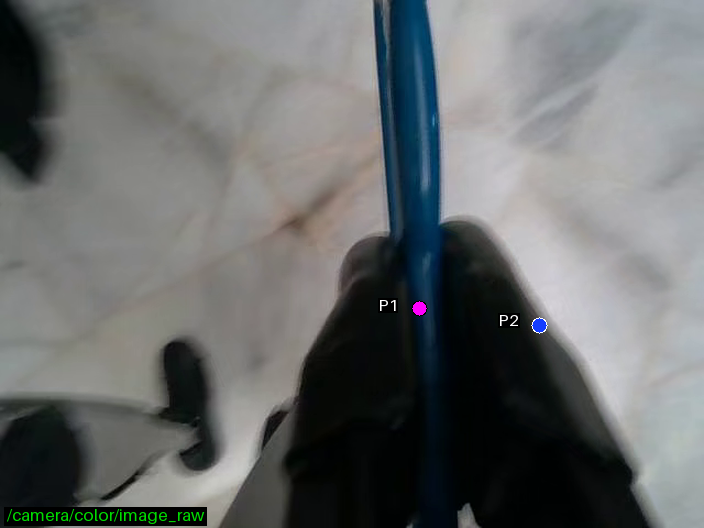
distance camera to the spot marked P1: 0.075 m
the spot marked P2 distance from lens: 0.065 m
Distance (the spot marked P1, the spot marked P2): 0.019 m
